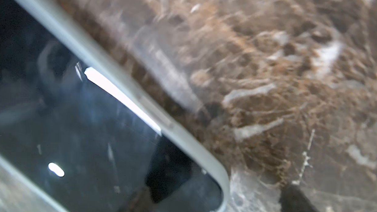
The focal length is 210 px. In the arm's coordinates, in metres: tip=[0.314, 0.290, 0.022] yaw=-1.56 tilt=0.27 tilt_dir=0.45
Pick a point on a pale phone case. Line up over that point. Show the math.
Pale phone case: at (82, 47)
Spot straight below the gripper: (215, 197)
Offset right in the image ≈ -0.053 m
Offset up in the image ≈ 0.064 m
Image right, in the arm's axes = (cos(yaw), sin(yaw)) = (cos(-1.56), sin(-1.56)) = (0.011, -1.000)
Image up, in the arm's axes = (-sin(yaw), cos(yaw)) = (1.000, 0.011)
Move = offset right · image right + offset up · image up = -0.053 · (0.011, -1.000) + 0.064 · (1.000, 0.011) = (0.063, 0.054) m
Target = tip + move = (0.314, 0.290) + (0.063, 0.054) = (0.377, 0.344) m
Length of the move = √(0.063² + 0.054²) = 0.083 m
Lined up to begin with (within 0.02 m)? 0.083 ≥ 0.02, so no
